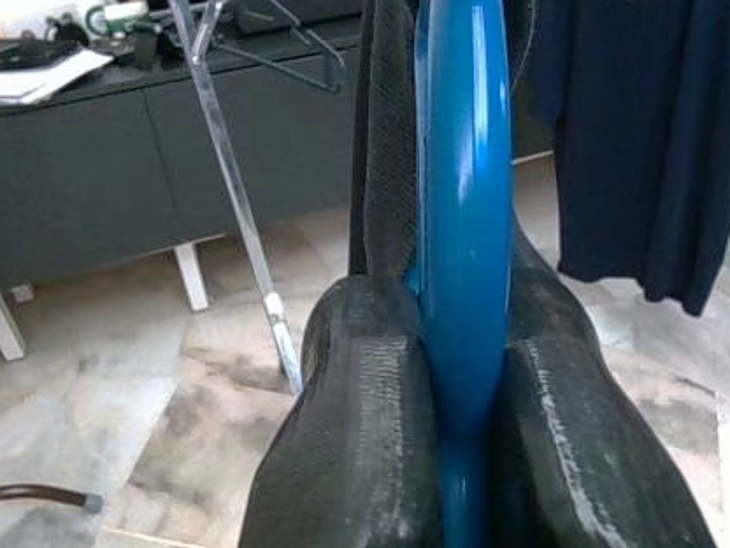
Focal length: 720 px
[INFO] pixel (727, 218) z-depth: 107.6 centimetres
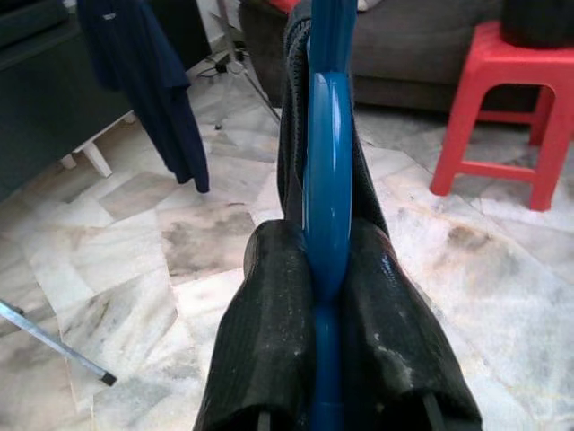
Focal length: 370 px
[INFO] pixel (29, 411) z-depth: 85.8 centimetres
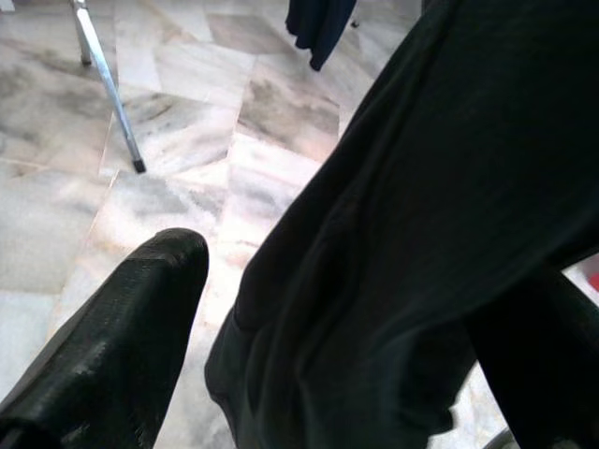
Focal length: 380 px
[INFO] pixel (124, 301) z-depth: 6.2 centimetres
